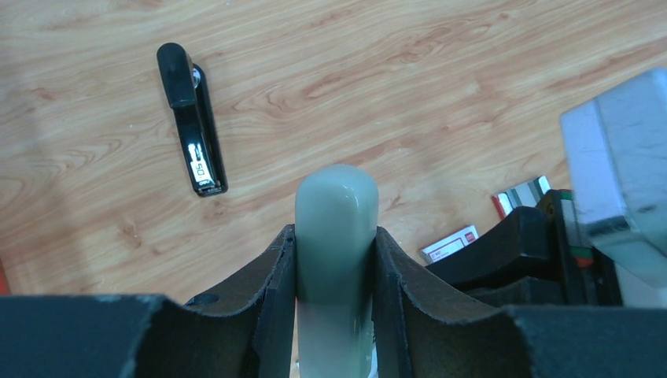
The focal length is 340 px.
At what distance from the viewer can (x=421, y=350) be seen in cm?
6.3

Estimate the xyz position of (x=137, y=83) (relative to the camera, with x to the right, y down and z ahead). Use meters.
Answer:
(-0.225, -0.121, 0.375)

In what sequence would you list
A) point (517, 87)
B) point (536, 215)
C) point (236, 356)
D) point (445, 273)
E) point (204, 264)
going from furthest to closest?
point (517, 87)
point (204, 264)
point (445, 273)
point (536, 215)
point (236, 356)

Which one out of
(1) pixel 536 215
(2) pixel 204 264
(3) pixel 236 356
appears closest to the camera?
(3) pixel 236 356

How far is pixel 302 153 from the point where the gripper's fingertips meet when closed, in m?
0.245

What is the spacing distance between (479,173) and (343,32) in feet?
0.776

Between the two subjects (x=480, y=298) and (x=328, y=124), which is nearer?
(x=480, y=298)

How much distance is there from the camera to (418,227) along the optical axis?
385 millimetres

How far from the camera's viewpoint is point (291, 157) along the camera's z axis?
38.1cm

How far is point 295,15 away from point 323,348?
39.3 centimetres

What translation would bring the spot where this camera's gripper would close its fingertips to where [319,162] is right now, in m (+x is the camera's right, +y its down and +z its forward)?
(-0.021, -0.051, 0.234)

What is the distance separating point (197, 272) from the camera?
350 millimetres

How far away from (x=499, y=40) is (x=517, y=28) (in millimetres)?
34

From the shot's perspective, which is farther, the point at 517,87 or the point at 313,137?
the point at 517,87

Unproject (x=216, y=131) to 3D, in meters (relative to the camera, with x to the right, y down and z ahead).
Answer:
(-0.136, -0.068, 0.376)

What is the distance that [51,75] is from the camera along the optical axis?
36.5 cm

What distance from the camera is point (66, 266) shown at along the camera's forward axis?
0.337m

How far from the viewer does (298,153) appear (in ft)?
1.256

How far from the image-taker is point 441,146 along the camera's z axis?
0.404 meters

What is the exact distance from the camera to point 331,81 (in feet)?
1.316

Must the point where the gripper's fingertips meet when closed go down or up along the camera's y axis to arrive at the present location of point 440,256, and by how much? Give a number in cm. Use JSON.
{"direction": "down", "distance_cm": 5.3}

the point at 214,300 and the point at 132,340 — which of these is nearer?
the point at 132,340

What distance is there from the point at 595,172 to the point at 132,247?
388 mm

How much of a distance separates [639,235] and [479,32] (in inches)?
17.28

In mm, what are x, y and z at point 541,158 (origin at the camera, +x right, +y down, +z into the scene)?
(249, -41, 416)

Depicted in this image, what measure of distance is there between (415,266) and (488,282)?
5.6cm

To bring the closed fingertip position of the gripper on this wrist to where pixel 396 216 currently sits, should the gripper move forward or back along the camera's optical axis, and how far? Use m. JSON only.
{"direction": "forward", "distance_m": 0.235}
